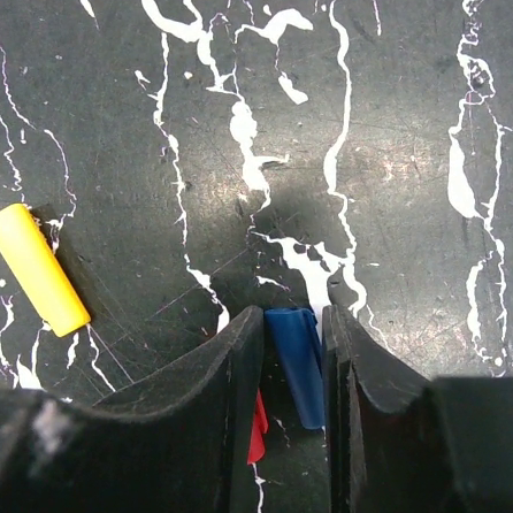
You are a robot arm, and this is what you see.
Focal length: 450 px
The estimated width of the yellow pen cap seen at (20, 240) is 0.013 m.
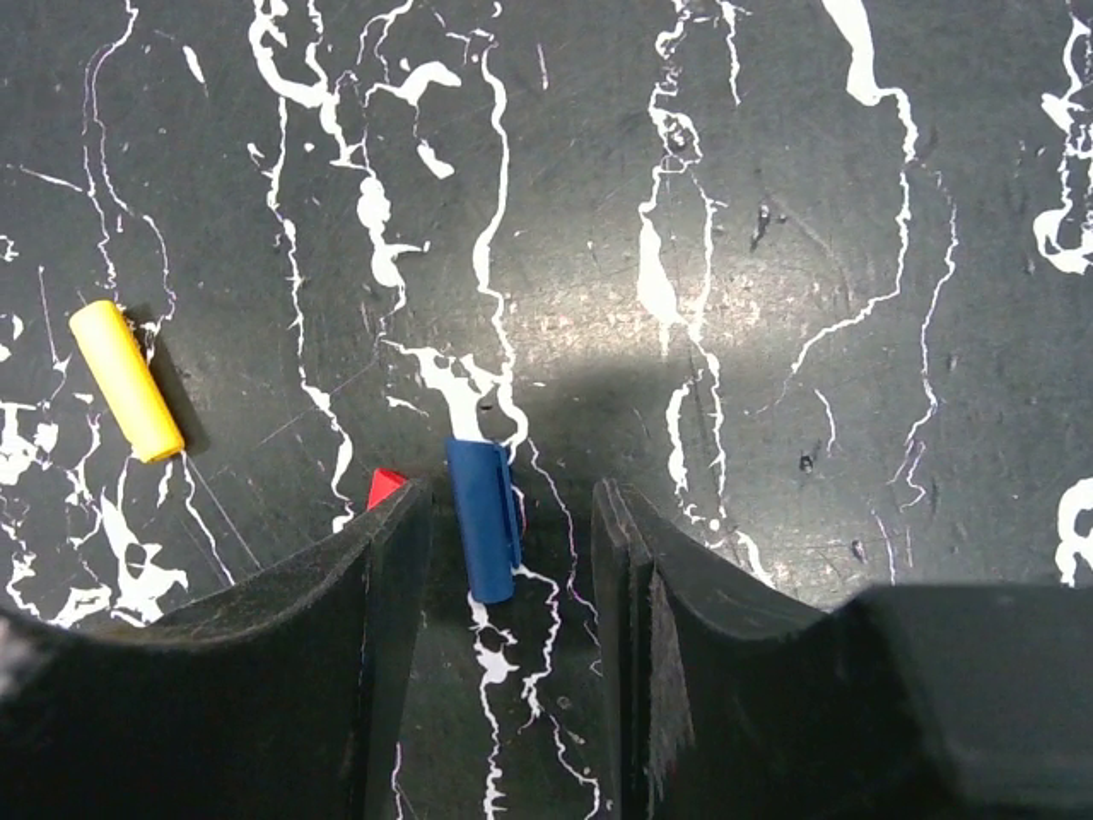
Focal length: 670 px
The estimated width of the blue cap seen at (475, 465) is 0.015 m.
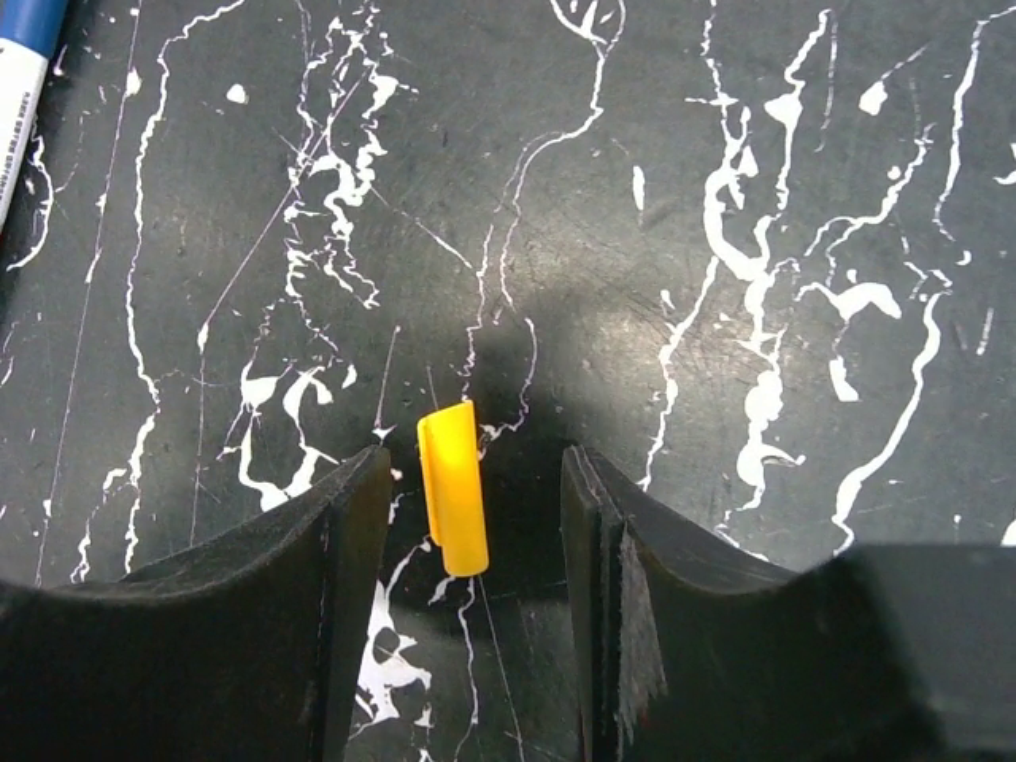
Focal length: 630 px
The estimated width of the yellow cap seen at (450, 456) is 0.013 m.
